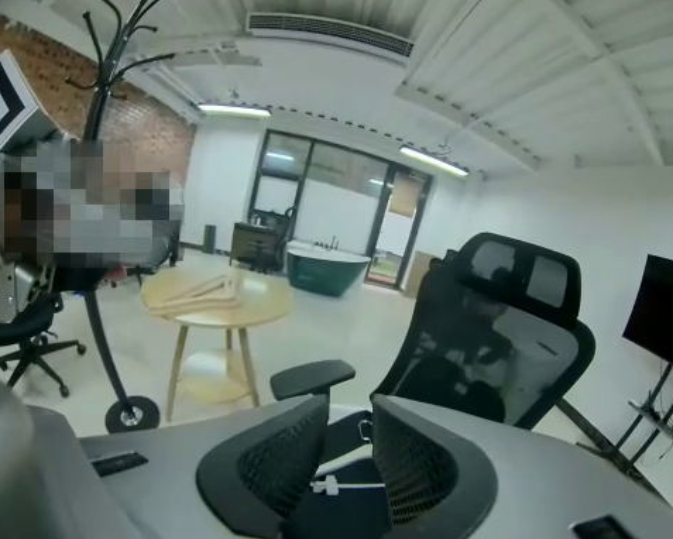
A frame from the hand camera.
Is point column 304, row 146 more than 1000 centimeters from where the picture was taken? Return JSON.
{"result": false}
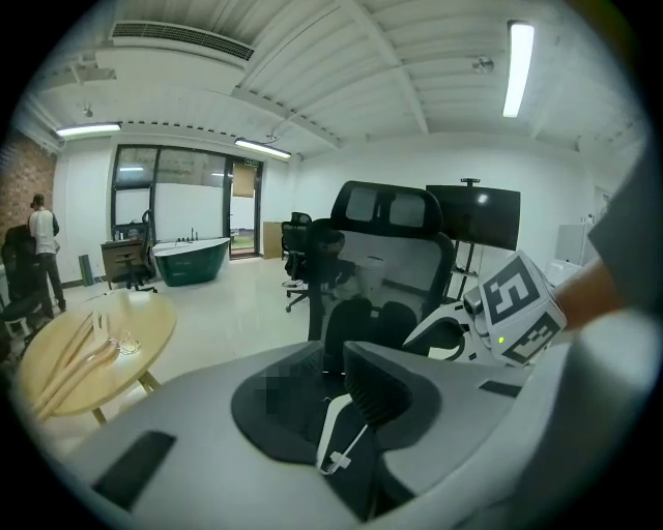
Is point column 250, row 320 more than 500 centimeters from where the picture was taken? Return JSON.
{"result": false}
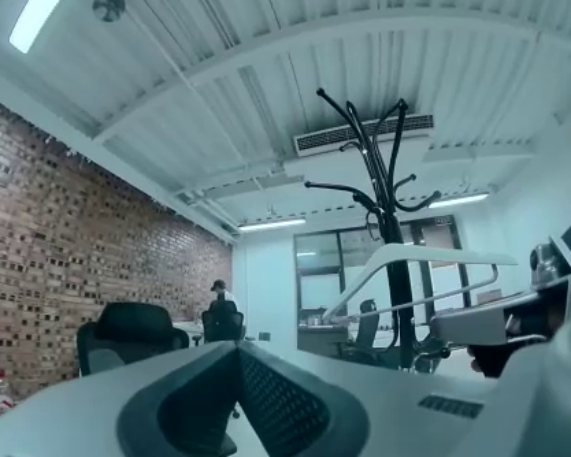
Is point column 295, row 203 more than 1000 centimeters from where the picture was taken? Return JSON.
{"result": false}
